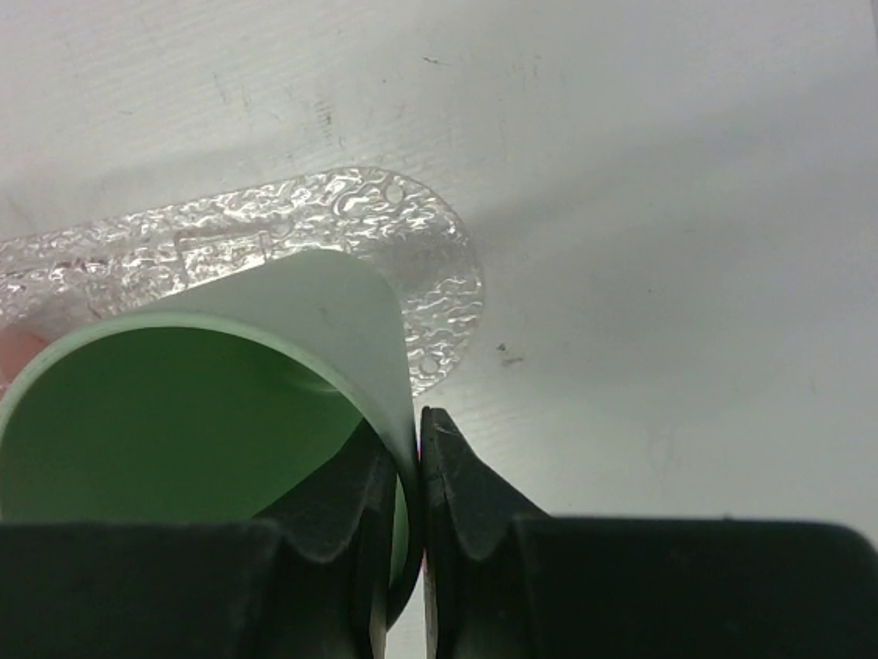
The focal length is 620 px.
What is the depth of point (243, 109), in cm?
28.6
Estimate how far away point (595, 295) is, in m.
0.286
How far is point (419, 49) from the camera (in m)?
0.271
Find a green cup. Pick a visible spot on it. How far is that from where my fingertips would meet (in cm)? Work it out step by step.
Where the fingertips would meet: at (406, 421), depth: about 14.9 cm
Green cup: at (189, 408), depth: about 17.4 cm
Forward = object depth - fingertip depth = 17.4 - 14.9 = 2.5 cm
Right of the fingertips: about -6.2 cm
Down from the fingertips: about 0.0 cm
Total distance = sqrt(forward^2 + right^2 + down^2) = sqrt(2.5^2 + (-6.2)^2 + 0.0^2) = 6.7 cm
